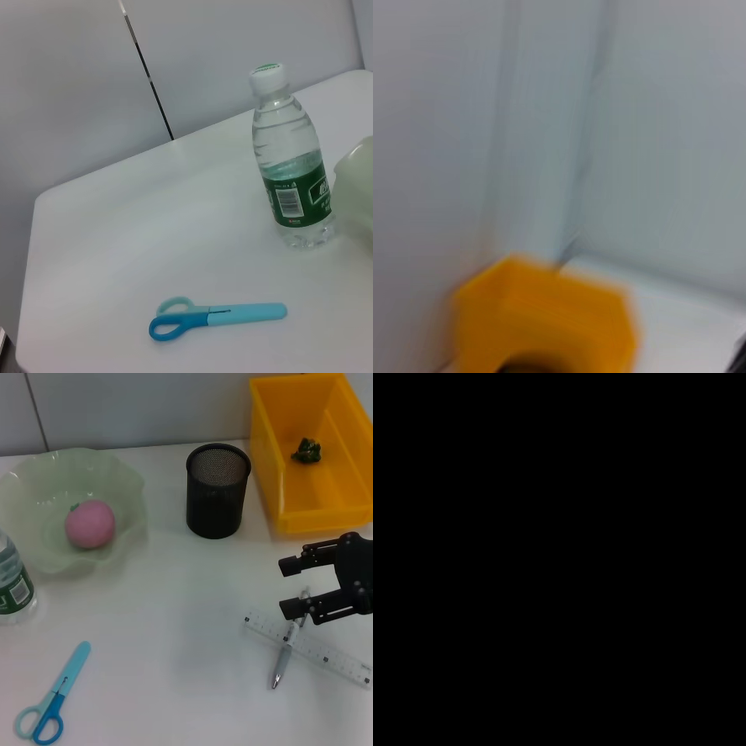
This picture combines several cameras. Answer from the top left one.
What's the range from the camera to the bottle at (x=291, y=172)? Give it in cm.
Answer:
45.7 cm
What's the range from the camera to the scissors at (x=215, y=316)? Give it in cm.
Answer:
44.2 cm
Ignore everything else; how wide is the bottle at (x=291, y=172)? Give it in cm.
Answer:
5.8 cm
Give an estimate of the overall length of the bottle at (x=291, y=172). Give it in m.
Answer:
0.179 m
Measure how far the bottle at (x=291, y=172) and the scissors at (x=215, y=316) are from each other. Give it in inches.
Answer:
5.6 in
